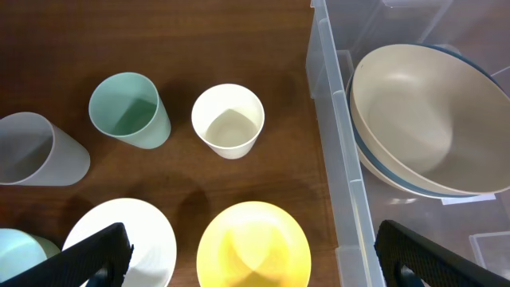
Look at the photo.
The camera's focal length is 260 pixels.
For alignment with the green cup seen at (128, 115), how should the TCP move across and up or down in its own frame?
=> 169 mm to the left, 44 mm down
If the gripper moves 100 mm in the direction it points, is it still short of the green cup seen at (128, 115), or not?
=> Yes
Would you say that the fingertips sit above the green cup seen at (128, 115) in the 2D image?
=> No
